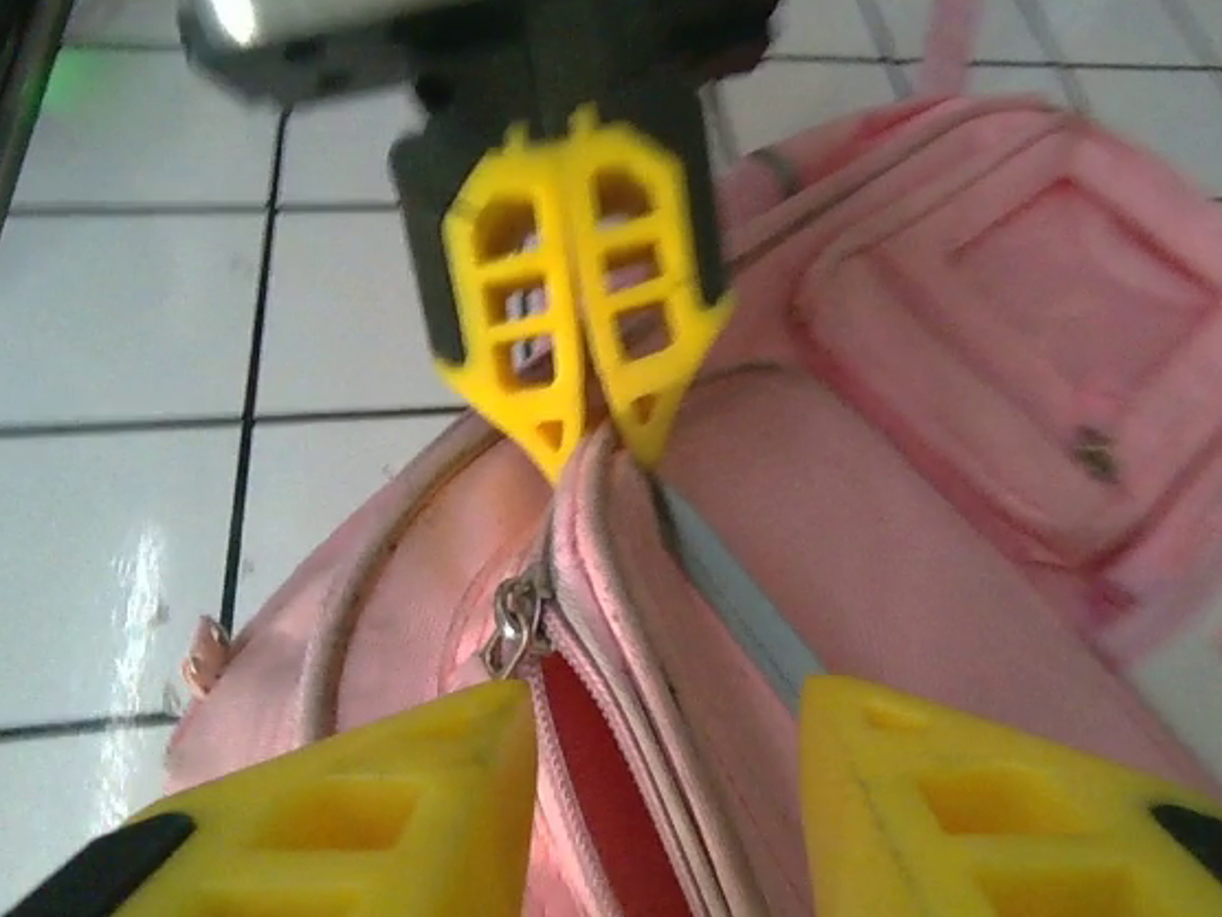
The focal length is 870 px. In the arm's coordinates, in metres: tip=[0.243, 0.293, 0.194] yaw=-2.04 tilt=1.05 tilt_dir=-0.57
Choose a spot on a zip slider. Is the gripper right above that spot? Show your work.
Zip slider: pixel (519, 625)
Going straight down, the gripper lands at: (549, 872)
Gap right in the picture ≈ -0.016 m
Gap up in the picture ≈ 0.025 m
Picture right, in the arm's axes = (cos(yaw), sin(yaw)) = (cos(-2.04), sin(-2.04)) = (-0.452, -0.892)
Picture up, in the arm's axes = (-sin(yaw), cos(yaw)) = (0.892, -0.452)
Move = gap right × picture right + gap up × picture up = -0.016 × (-0.452, -0.892) + 0.025 × (0.892, -0.452) = (0.030, 0.003) m
Goal = tip + move = (0.243, 0.293) + (0.030, 0.003) = (0.273, 0.296) m
Distance to move = √(0.030² + 0.003²) = 0.030 m
Lined up (within 0.02 m)? 0.030 ≥ 0.02, so no
